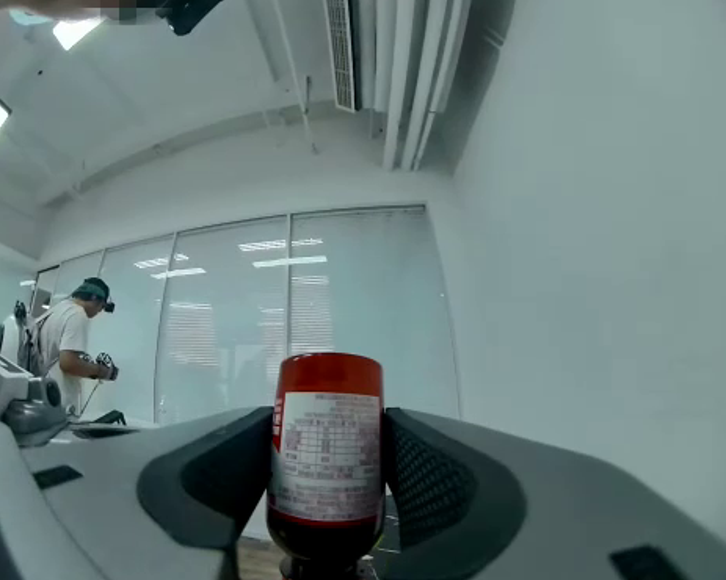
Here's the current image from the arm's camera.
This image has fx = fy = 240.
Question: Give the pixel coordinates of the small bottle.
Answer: (325,445)

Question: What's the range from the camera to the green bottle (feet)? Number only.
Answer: No green bottle visible

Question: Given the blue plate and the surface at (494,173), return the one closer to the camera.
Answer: Not in the image

